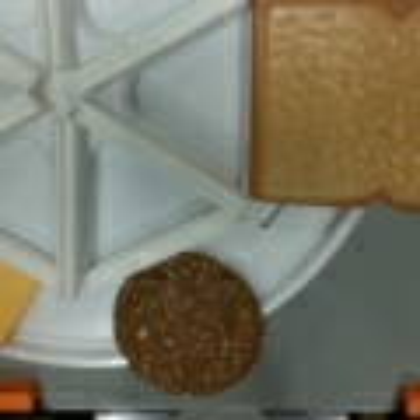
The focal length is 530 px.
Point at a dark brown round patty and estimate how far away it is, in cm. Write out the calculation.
Pixel: (187, 323)
Edge pixels: (126, 358), (254, 294)
Apparent span = √((254 - 126)² + (358 - 294)²) = 143 px
Real span ≈ 7.1 cm
Depth = focal length × real span / apparent span = 530 × 7.1 / 143 = 26.3 cm
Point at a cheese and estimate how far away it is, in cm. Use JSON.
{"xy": [19, 292], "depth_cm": 25.1}
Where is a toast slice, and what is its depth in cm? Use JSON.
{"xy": [337, 120], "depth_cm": 20.7}
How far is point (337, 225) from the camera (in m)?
0.239
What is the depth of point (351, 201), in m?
0.218
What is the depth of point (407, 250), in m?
0.348
